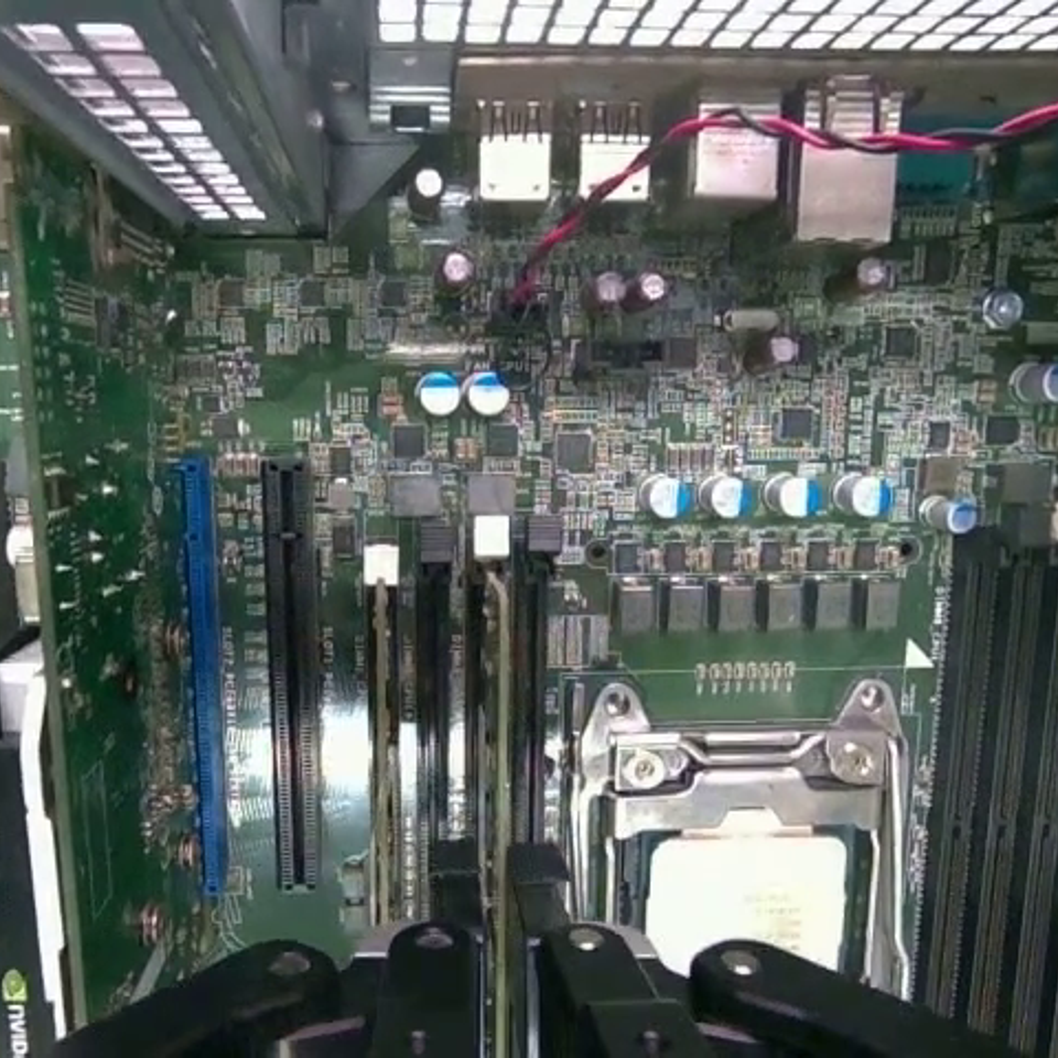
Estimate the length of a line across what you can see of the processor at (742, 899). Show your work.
Real span ≈ 4.3 cm
Endpoints: (646, 899), (845, 899)
Span in pixels = 845 - 646 = 199 px
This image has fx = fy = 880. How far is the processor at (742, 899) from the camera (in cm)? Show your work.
Depth = focal length · real span / span in pixels = 880 · 4.3 / 199 = 19.0 cm
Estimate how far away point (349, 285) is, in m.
0.172
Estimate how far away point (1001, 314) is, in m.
0.175
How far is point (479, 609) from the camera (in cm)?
18.0
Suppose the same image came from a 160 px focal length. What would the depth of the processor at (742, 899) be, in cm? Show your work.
Depth = focal length · real span / span in pixels = 160 · 4.3 / 199 = 3.5 cm
